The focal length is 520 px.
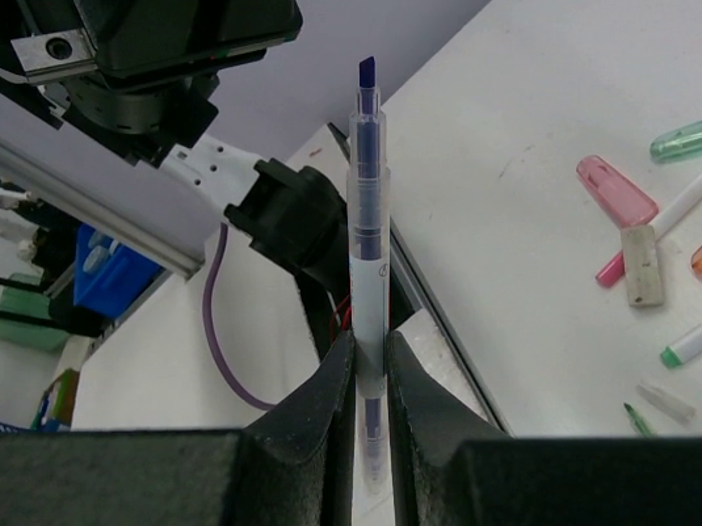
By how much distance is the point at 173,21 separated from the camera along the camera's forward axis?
0.410 feet

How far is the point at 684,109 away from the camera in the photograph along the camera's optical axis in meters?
0.38

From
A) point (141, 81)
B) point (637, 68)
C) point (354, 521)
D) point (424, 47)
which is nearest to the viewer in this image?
point (141, 81)

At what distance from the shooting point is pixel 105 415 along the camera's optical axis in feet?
2.51

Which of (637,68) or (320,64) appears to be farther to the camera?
(320,64)

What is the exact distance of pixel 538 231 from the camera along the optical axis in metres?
0.42

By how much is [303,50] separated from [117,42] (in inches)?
23.41

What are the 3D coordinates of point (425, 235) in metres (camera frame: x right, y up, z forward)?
(0.074, 0.027, 0.507)

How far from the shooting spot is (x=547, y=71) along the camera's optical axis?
19.96 inches

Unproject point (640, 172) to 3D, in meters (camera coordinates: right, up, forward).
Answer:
(0.221, 0.069, 0.381)

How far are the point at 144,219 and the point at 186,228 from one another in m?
0.06

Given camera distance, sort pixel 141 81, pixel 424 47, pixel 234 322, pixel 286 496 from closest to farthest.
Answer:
pixel 286 496
pixel 141 81
pixel 234 322
pixel 424 47

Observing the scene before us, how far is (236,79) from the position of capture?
676mm

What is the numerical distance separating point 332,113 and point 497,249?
392 mm

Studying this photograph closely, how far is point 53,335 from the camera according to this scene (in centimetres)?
259.0

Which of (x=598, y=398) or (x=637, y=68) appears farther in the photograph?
(x=637, y=68)

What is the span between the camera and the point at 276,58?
67.3 cm

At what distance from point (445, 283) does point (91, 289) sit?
786mm

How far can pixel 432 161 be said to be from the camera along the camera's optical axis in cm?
55.8

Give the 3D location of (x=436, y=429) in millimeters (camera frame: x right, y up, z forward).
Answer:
(13, -26, 80)

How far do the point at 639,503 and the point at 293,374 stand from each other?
1.695 ft

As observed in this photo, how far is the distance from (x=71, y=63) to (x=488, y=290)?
1.139 ft
